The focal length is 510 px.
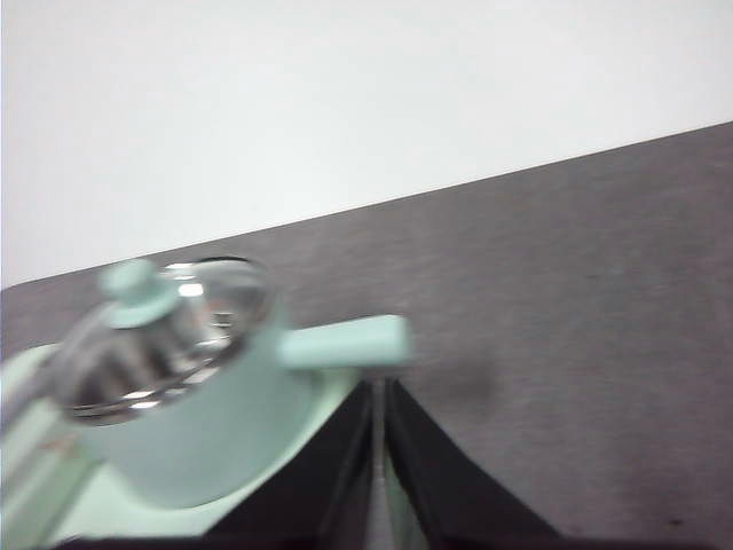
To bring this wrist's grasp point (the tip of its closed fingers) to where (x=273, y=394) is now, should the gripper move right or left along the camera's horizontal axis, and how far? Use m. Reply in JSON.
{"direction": "left", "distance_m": 0.066}

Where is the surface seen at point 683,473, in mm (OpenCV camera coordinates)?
(182, 119, 307)

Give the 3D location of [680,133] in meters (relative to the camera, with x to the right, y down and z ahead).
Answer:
(0.400, -0.183, 0.680)

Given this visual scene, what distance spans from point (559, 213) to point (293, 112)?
15.53 inches

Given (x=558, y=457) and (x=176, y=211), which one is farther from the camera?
(x=176, y=211)

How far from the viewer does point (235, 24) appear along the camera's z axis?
2.274 feet

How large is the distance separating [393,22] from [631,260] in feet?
1.358

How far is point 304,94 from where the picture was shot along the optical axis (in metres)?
0.727

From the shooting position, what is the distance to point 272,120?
0.755m

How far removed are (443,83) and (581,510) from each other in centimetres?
54.8

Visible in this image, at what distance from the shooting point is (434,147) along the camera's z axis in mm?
736

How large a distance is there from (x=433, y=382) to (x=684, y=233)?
0.289 m

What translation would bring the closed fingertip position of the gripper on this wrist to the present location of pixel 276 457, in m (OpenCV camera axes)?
(-0.065, 0.090, 0.213)

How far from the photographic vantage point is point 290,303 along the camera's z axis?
0.617m

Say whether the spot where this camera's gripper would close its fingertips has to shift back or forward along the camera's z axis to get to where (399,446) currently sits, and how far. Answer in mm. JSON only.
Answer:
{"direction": "back", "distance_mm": 30}

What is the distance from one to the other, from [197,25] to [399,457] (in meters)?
0.751

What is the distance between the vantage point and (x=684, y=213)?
1.736 ft

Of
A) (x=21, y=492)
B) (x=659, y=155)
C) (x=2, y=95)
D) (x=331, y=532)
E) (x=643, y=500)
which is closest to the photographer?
(x=331, y=532)

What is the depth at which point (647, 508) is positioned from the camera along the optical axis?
0.297m

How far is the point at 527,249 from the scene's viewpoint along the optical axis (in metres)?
0.560

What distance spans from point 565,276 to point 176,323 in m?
0.353

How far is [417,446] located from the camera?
3.50 inches

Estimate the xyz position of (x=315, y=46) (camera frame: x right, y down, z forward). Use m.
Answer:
(-0.080, -0.302, 0.691)

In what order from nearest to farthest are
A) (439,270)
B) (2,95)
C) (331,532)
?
(331,532)
(439,270)
(2,95)

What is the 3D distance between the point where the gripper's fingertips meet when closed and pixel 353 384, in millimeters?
279

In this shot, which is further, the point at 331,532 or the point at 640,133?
the point at 640,133

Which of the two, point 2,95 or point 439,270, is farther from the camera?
point 2,95
